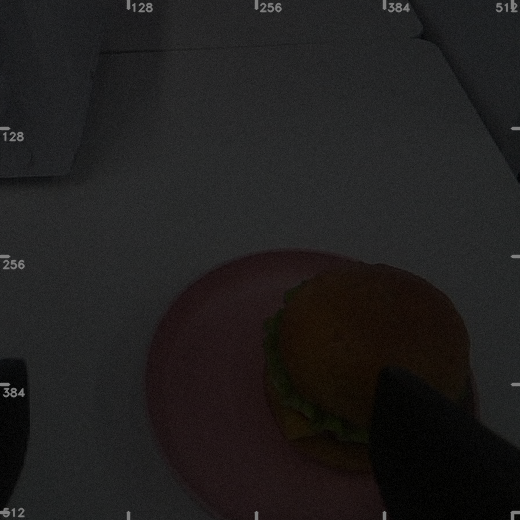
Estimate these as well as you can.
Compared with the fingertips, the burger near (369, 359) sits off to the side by 8 centimeters right.
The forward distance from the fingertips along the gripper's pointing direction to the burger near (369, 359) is 15 centimeters.
